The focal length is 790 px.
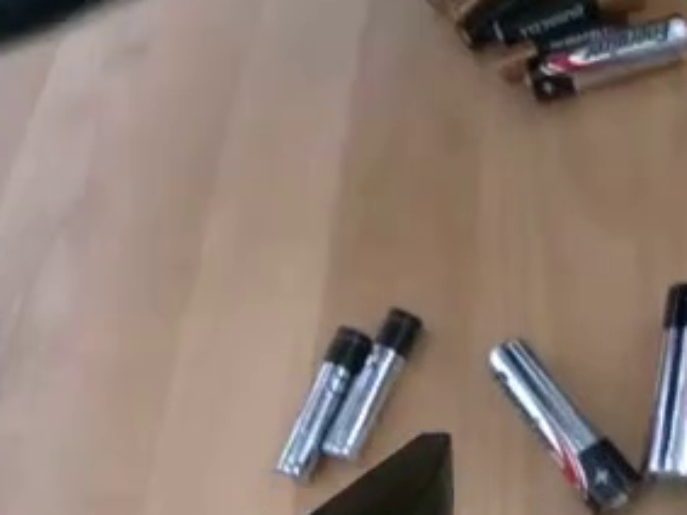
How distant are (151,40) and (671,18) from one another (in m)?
0.209

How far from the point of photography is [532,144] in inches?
9.40

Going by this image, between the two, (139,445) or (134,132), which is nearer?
(139,445)

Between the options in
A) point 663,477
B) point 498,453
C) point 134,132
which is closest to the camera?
point 663,477

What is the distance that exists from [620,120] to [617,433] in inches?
3.89

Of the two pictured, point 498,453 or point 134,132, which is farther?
point 134,132

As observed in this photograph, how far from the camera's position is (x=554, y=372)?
19.7 cm

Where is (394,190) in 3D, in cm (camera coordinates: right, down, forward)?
(1.7, -2.1, 25.2)

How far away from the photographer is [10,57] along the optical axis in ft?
1.248

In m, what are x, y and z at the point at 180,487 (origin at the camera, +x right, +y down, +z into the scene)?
(-0.044, 0.064, 0.229)

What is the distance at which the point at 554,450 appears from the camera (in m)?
0.177

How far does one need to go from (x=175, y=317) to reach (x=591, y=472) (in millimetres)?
145

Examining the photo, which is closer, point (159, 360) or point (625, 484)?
point (625, 484)

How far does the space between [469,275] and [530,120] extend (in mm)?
57

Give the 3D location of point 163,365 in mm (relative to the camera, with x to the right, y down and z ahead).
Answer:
(-53, 33, 255)

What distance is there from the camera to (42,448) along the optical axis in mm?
258

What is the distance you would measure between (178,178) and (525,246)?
13.3 centimetres

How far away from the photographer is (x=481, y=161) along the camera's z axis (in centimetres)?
24.4

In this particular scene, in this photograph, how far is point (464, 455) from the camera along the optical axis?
7.72 inches

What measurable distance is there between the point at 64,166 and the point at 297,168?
10.1 cm

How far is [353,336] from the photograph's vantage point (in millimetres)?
220

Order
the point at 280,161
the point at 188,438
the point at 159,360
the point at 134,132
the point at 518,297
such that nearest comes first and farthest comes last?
the point at 518,297
the point at 188,438
the point at 159,360
the point at 280,161
the point at 134,132

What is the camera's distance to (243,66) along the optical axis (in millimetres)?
314
